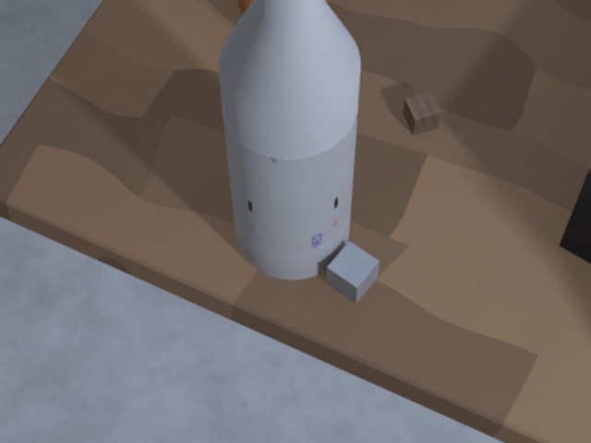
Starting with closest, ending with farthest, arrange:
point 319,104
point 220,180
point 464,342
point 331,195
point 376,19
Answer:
point 319,104
point 331,195
point 464,342
point 220,180
point 376,19

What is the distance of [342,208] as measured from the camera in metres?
0.748

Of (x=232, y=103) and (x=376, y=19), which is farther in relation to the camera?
(x=376, y=19)

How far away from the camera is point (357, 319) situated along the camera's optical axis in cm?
78.6

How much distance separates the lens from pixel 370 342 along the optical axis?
77.8 cm

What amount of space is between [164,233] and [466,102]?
232 mm

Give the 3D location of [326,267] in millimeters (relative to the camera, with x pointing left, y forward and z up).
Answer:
(-20, 800, -30)

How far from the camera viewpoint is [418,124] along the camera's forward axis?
0.842 meters

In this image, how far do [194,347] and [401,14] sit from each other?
89.6 cm

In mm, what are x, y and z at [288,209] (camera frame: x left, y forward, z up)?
(4, 718, 7)

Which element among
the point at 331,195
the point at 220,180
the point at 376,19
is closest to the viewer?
the point at 331,195

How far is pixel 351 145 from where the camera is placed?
0.698 m

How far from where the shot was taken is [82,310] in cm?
173.7

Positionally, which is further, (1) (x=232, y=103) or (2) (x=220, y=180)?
(2) (x=220, y=180)

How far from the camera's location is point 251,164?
0.686m

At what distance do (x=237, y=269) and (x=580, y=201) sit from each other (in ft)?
0.730

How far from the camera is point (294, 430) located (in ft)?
5.415

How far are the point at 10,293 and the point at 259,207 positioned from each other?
3.614 ft

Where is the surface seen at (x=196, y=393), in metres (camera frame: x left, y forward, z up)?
(0.135, 1.676, -0.235)

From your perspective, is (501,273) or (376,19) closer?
(501,273)

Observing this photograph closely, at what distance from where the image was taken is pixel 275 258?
77.6 cm

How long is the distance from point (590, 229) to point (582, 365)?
3.36 inches

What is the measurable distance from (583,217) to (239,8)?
0.934 ft
